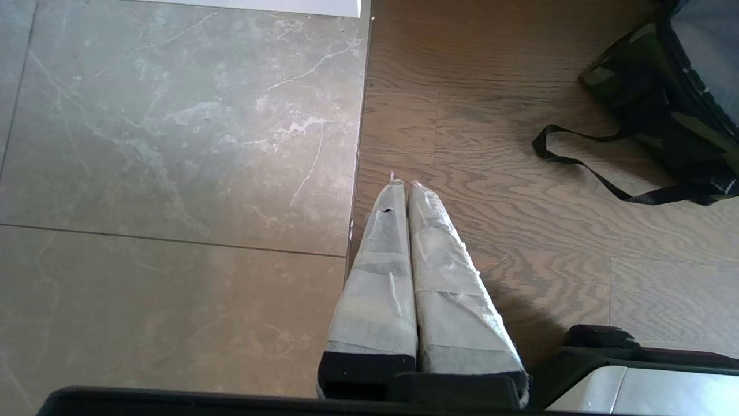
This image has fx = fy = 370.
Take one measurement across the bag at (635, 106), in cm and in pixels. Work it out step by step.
Actual span ≈ 27.3 cm
Edges: (635, 29), (635, 202)
Apparent span = 202 - 29 = 173 px
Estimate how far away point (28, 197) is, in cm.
62.0
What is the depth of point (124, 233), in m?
0.609
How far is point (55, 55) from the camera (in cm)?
64.9
